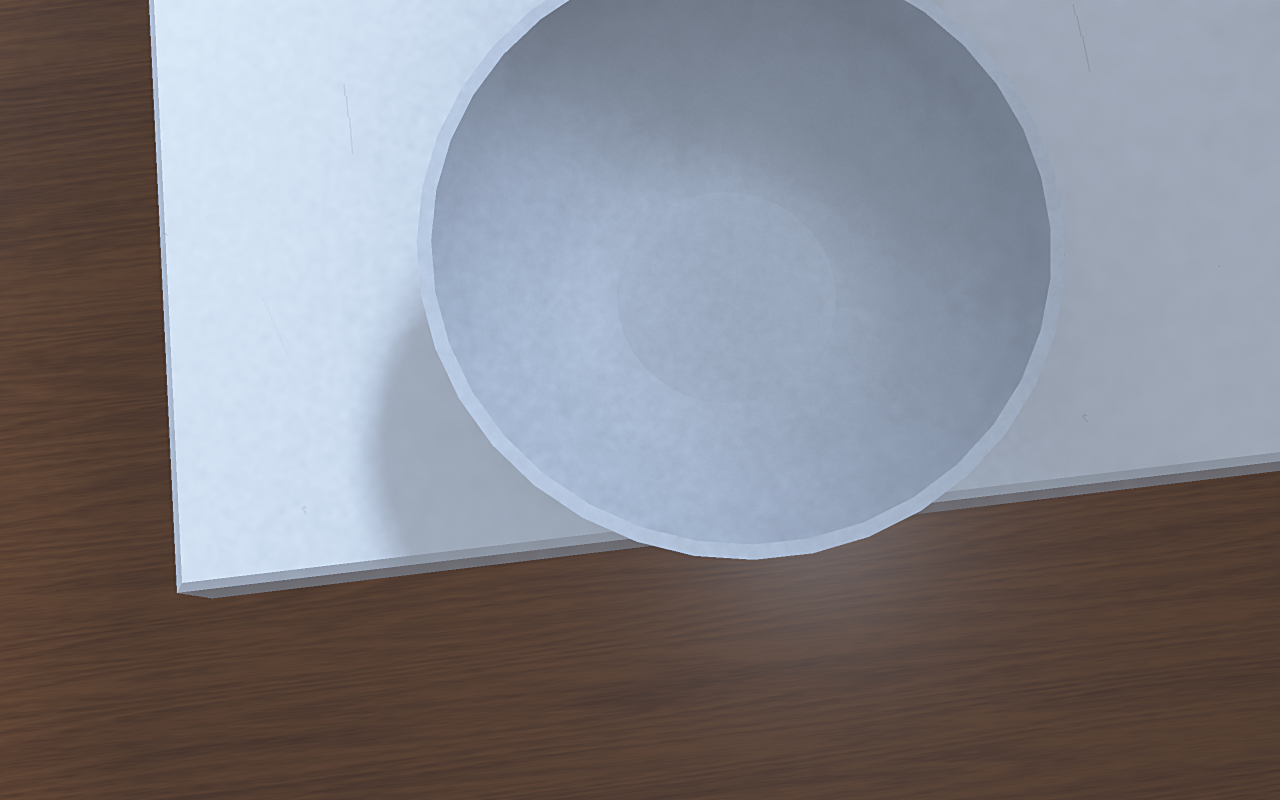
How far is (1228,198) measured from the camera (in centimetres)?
32.4

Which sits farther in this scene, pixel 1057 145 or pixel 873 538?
pixel 873 538

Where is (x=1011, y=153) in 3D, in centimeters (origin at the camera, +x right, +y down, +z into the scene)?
(8.0, -5.3, 28.0)

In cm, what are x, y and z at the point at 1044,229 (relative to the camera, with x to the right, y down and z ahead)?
(8.5, -3.6, 27.2)

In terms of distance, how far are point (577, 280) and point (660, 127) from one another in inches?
1.68

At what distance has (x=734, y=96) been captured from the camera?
31.3 cm

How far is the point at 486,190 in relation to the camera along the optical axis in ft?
0.956

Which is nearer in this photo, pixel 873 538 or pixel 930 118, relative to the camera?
pixel 930 118

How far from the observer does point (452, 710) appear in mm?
916

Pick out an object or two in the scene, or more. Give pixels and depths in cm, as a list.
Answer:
- bowl (741,263): 31.6 cm

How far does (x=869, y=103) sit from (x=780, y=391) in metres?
0.071

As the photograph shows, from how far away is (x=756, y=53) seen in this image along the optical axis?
0.306m

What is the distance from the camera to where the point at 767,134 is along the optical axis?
31.7 centimetres

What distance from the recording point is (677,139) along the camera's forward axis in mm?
317

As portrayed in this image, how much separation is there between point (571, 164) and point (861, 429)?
93 mm

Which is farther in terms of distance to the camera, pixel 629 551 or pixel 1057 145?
pixel 629 551

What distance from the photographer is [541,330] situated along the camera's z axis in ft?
0.994

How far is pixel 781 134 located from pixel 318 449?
136 millimetres
